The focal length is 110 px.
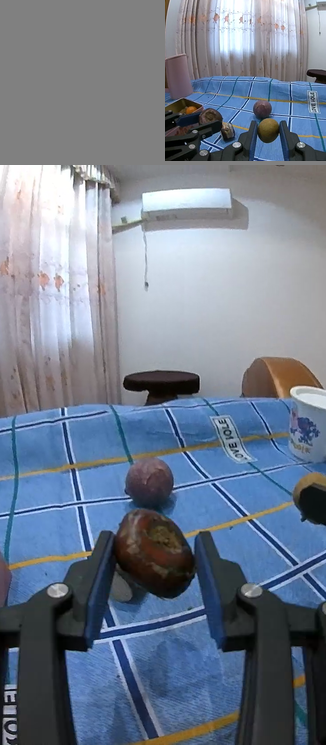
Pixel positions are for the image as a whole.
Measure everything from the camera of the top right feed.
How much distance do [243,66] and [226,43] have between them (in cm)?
36.8

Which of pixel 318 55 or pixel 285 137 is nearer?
pixel 285 137

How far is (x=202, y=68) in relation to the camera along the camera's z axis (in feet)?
3.73

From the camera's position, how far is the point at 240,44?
4.407 ft

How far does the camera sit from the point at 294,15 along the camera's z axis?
1733mm

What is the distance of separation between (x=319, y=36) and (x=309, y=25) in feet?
1.19

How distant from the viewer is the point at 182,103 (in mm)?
363

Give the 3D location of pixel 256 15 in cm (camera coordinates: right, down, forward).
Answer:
(10.1, -90.7, 134.4)

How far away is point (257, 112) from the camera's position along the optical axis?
0.27 metres

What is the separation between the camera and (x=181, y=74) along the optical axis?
0.48 m

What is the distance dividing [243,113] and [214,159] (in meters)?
0.26

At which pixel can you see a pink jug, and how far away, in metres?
(175,77), 0.470 metres

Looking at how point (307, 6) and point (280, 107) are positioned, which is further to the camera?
point (307, 6)

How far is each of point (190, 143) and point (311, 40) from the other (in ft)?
8.79

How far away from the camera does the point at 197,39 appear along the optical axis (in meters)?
1.05

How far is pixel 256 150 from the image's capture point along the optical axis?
17.7cm

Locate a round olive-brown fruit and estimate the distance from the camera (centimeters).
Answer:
(268, 130), 10.9 centimeters

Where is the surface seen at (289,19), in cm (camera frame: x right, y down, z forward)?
(76.4, -118.7, 173.7)

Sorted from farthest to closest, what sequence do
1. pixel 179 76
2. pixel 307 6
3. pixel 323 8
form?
pixel 307 6 > pixel 323 8 > pixel 179 76
